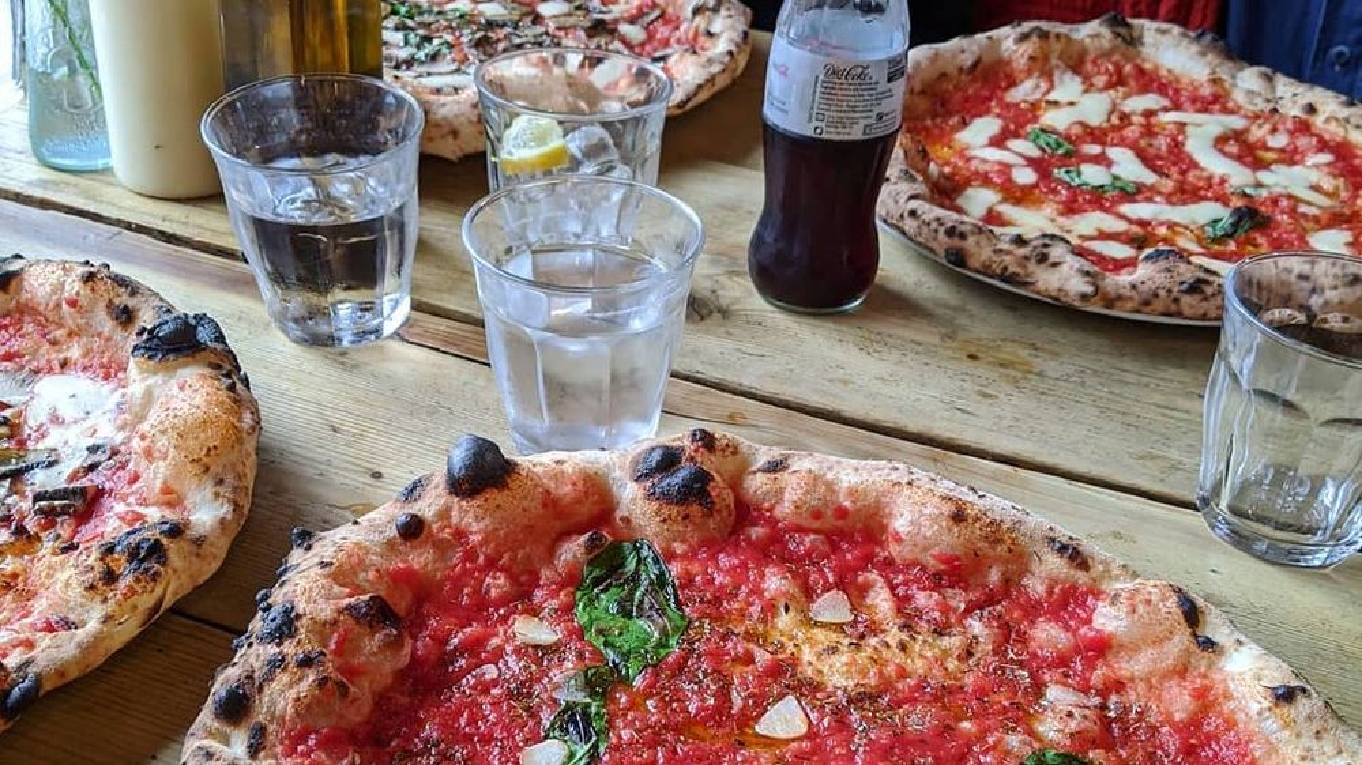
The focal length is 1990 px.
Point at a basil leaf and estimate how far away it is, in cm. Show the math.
Position in the image: (629, 607)
Endpoints: (617, 542), (642, 671)
Span in the image = sqrt((642 - 617)^2 + (671 - 542)^2) = 131 px
Physical span ≈ 4.2 cm
Distance from the camera = focal length * physical span / span in the image = 1990 * 4.2 / 131 = 63.8 cm
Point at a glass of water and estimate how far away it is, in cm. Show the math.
Position in the image: (583, 304)
Endpoints: (580, 448), (583, 176)
Span in the image = sqrt((583 - 580)^2 + (448 - 176)^2) = 272 px
Physical span ≈ 9.8 cm
Distance from the camera = focal length * physical span / span in the image = 1990 * 9.8 / 272 = 71.7 cm
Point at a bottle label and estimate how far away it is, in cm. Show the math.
Position in the image: (834, 94)
Endpoints: (766, 87), (902, 101)
Span in the image = sqrt((902 - 766)^2 + (101 - 87)^2) = 137 px
Physical span ≈ 5.1 cm
Distance from the camera = focal length * physical span / span in the image = 1990 * 5.1 / 137 = 74.1 cm
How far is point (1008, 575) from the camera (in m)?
0.64
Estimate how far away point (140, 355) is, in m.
0.69
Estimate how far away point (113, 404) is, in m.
0.69
